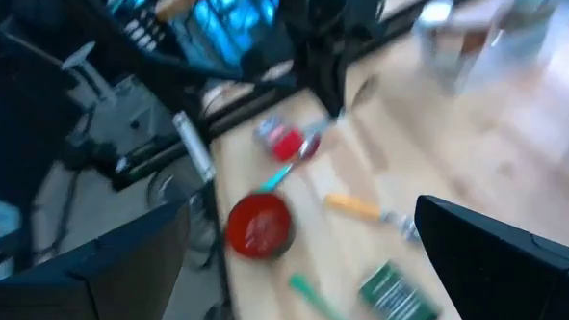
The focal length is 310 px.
### Checking: how far is point [438, 190] from my camera right now? Tell me briefly.
Approximately 460 millimeters.

### Of point [366, 62] and point [274, 255], which sits deeper in the scene? Answer in a sentence.
Point [366, 62] is the more distant one.

### Figure out whether point [274, 230] or point [17, 145] is nearer the camera. Tell me briefly.
point [274, 230]

### How far is point [234, 312] from me, looking through this camera? Tell me briefly.
About 479 millimeters.

### distance from camera to point [463, 294]? Tell me briefly.
Roughly 85 millimeters from the viewpoint.

### Find the distance between point [438, 190] and point [274, 255]. Tell me briefly.
258 millimeters or so.

